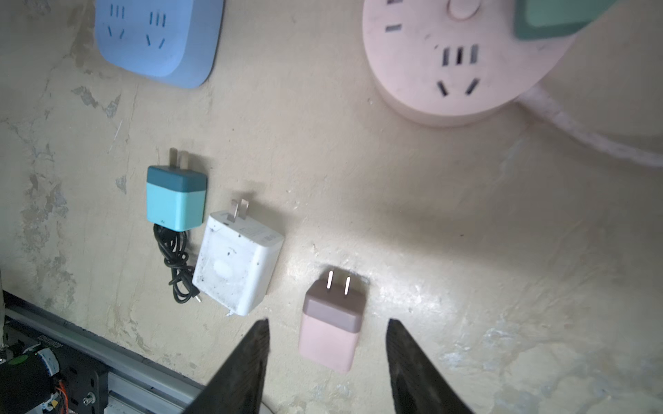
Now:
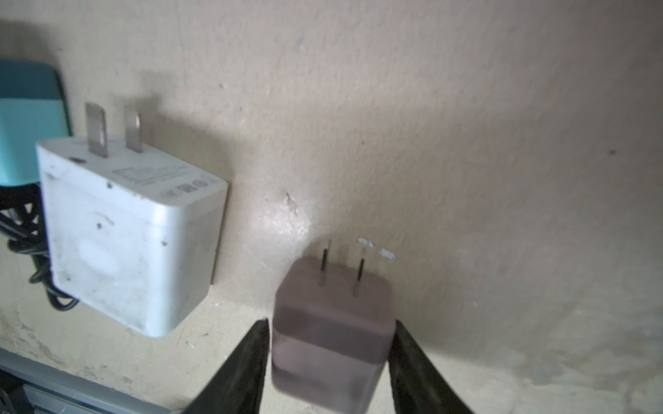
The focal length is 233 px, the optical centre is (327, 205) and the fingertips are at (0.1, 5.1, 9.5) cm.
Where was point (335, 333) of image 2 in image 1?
[333, 315]
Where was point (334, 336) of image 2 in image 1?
[332, 317]
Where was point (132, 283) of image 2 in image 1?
[236, 283]
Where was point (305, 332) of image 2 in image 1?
[319, 314]
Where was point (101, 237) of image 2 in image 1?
[227, 259]
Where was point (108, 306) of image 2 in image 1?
[220, 296]
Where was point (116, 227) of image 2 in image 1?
[237, 254]
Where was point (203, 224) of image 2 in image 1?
[272, 257]
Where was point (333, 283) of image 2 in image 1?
[334, 292]
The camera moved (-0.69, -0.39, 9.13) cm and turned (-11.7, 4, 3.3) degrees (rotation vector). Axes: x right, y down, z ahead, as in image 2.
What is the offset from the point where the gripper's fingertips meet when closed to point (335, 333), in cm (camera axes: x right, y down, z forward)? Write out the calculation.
Match in image 1: (333, 315)
Lens distortion: small
With the camera's turn undone = (333, 315) rotated by (11.7, -4, -3.3) degrees = (321, 261)
Disparity in y = 261 − 333 = -72 px
Pixels from centre = 261 − 205 = 56 px
Depth = (focal length × move down − pixels from centre × move ahead) ÷ disparity = (233 × (-0.39) − 56 × 9.13) ÷ (-72) = (-90.87 − 511.28) ÷ (-72) = -602.15 ÷ (-72) = 8.4 cm
Right of the camera ≈ 0.3 cm
Down from the camera ≈ 4.3 cm
From the fingertips = (right, down, depth) − fingertips = (0.3, 4.3, 8.4) − (0.1, 5.1, 9.5) = (0.2, -0.8, -1.1) cm
Would closing now pinch that exact spot? maybe
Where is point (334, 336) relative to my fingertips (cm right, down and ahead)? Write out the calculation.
Match in image 1: (332, 317)
Lens distortion: small
With the camera's turn undone = (332, 317) rotated by (11.7, -4, -3.3) degrees = (321, 263)
Disparity in y = 263 − 336 = -73 px
Pixels from centre = 263 − 205 = 58 px
Depth = (focal length × move down − pixels from centre × move ahead) ÷ disparity = (233 × (-0.39) − 58 × 9.13) ÷ (-73) = (-90.87 − 529.54) ÷ (-73) = -620.41 ÷ (-73) = 8.5 cm
Right of the camera ≈ 0.3 cm
Down from the camera ≈ 4.5 cm
From the fingertips = (right, down, depth) − fingertips = (0.3, 4.5, 8.5) − (0.1, 5.1, 9.5) = (0.2, -0.6, -1.0) cm
Would closing now pinch that exact spot? yes
